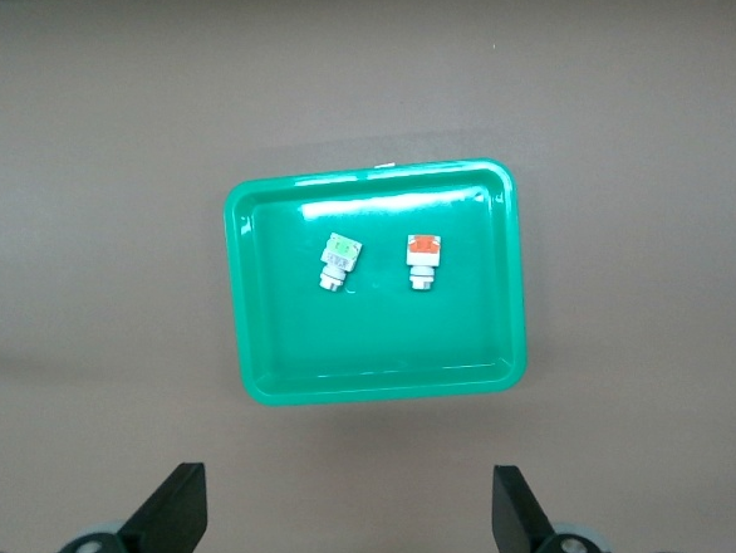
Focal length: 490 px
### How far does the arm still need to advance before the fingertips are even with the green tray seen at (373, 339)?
42.2cm

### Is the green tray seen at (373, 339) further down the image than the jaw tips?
no

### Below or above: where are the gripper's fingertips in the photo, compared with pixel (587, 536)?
above

